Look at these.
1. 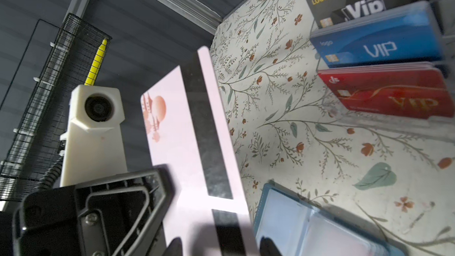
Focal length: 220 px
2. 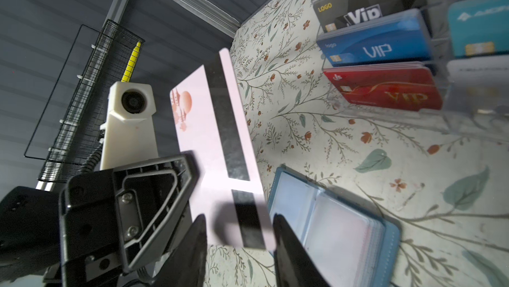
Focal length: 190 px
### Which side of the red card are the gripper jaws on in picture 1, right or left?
left

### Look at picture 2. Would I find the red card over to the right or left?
right

